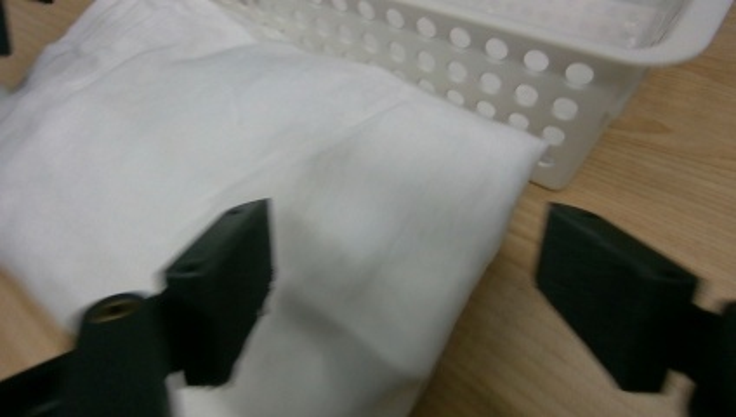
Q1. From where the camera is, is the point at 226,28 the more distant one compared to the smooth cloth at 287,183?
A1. yes

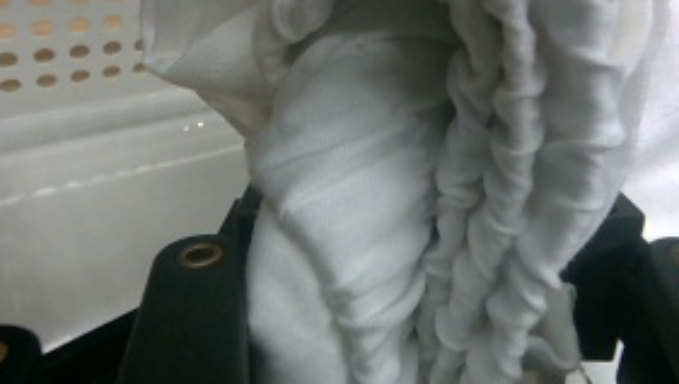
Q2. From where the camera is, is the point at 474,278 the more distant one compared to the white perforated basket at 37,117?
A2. no

